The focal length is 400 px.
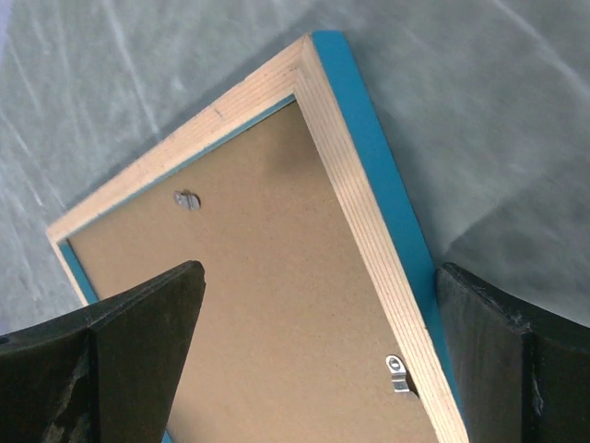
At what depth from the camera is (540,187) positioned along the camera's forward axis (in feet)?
0.38

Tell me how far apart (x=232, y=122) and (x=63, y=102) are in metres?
0.20

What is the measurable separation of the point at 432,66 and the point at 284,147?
0.07m

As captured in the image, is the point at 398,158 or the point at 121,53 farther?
the point at 121,53

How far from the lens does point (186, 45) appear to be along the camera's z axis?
196 mm

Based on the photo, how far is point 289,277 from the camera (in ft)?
0.63

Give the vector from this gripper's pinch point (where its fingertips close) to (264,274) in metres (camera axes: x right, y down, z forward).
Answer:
(-0.024, 0.009, 0.057)

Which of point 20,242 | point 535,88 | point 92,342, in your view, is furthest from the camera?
point 20,242

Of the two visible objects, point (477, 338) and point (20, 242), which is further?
point (20, 242)

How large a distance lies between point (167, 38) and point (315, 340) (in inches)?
6.53

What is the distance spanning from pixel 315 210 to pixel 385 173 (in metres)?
0.04

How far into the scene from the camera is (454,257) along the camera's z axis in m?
0.14

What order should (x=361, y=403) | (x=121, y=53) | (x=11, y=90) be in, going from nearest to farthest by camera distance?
(x=361, y=403)
(x=121, y=53)
(x=11, y=90)

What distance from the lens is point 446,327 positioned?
129 millimetres

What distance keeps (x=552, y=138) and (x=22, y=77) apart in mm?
372

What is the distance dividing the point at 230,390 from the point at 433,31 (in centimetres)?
25.2

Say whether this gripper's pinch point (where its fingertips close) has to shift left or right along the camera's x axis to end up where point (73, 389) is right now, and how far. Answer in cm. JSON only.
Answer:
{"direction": "left", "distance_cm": 5.1}

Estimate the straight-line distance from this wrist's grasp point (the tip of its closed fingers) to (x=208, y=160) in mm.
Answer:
87

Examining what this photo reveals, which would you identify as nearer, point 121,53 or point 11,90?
point 121,53

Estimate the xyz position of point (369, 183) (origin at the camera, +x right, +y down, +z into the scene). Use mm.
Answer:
(25, -13, 134)

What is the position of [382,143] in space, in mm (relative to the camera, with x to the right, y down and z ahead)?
(31, -28, 141)

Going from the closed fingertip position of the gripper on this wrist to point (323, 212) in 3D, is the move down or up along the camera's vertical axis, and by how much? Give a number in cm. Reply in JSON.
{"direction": "up", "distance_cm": 2.2}

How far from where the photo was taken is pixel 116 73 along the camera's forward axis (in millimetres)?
244

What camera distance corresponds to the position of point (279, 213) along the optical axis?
0.18 meters

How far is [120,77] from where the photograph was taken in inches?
9.53

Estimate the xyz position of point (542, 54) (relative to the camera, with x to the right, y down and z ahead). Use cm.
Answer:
(6.8, -4.6, 10.3)

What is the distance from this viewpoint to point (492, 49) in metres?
0.11
